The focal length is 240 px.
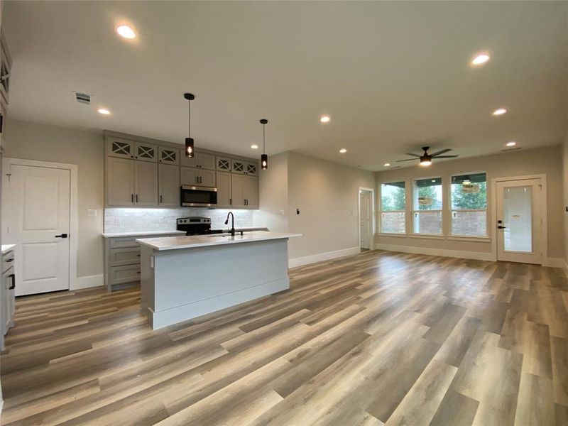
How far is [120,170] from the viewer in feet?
14.8

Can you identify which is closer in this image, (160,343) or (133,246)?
(160,343)

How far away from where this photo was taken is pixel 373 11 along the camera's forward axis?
6.11 feet

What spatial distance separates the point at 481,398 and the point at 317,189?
514 centimetres

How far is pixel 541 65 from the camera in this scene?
252 centimetres

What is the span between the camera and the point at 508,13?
6.17ft

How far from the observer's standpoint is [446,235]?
7090mm

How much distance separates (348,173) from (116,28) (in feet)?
21.1

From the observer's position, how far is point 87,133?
4.40m

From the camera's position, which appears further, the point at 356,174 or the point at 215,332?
the point at 356,174

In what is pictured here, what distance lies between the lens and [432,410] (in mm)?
1600

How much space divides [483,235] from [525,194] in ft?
4.37

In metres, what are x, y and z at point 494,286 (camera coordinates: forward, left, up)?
(4.18, -3.63, -1.27)

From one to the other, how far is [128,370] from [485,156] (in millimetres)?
8473

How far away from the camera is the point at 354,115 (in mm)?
3746

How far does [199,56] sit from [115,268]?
366 centimetres

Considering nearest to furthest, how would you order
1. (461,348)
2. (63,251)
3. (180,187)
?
(461,348) < (63,251) < (180,187)

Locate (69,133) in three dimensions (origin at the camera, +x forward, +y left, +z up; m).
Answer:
(4.25, 3.76, 1.40)

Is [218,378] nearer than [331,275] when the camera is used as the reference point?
Yes

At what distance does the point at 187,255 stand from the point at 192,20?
2.32 metres

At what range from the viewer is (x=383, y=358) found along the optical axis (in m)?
2.17

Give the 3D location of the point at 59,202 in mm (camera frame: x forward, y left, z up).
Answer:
(4129, 3812, 175)

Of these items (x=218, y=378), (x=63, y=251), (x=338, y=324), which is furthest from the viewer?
(x=63, y=251)
